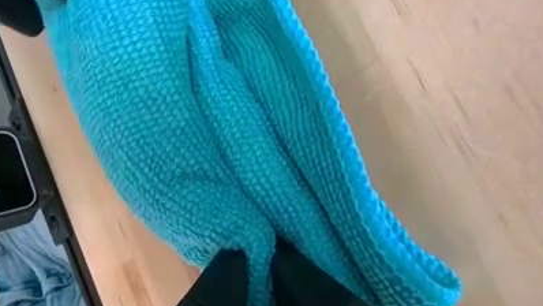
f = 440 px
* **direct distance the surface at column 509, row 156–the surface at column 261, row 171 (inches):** 2
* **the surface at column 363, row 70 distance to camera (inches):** 4
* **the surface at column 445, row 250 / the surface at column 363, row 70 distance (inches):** 2
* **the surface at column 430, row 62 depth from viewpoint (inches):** 4
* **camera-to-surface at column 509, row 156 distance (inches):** 4
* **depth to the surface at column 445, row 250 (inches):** 4
